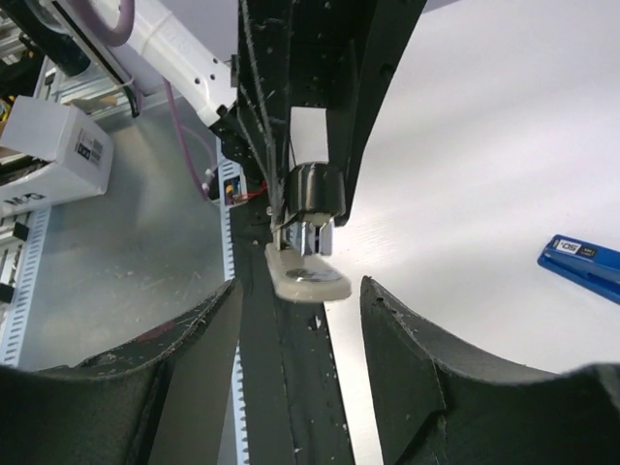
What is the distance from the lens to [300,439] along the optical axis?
416mm

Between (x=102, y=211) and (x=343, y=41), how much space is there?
611 millimetres

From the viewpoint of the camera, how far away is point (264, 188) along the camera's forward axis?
0.578m

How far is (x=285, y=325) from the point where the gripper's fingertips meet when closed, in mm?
346

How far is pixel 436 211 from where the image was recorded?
0.500 metres

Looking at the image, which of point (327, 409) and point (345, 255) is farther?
point (345, 255)

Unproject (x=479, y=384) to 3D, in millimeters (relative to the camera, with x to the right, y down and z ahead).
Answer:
(22, 20, 50)

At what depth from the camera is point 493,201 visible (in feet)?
1.592

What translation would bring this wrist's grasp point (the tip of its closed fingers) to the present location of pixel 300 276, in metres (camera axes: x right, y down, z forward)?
(-0.001, -0.001, 0.032)

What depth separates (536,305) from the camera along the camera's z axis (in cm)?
41.5

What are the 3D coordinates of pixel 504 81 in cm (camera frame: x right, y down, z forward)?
(29.1, -23.1, 56.4)

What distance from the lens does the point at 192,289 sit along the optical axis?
542mm

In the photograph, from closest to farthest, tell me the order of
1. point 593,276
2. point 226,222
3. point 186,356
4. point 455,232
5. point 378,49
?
1. point 186,356
2. point 378,49
3. point 593,276
4. point 455,232
5. point 226,222

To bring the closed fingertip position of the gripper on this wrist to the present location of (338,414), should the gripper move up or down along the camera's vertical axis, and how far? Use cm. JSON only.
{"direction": "down", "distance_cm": 17.8}

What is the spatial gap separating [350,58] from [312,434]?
382mm

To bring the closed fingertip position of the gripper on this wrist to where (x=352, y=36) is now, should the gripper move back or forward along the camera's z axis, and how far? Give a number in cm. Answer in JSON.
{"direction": "forward", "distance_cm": 3.7}

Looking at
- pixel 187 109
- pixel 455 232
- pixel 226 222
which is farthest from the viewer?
pixel 187 109

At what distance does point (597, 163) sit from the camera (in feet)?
1.540

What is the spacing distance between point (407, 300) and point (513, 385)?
430 mm

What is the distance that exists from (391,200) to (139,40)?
365 millimetres

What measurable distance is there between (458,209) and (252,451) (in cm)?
38.5

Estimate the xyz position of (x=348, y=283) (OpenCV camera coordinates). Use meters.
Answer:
(0.019, 0.023, 0.186)

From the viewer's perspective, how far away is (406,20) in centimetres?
16.3

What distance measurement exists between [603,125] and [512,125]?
10.6cm

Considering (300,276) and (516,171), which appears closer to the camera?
(300,276)

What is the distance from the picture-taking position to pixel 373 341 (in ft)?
0.396
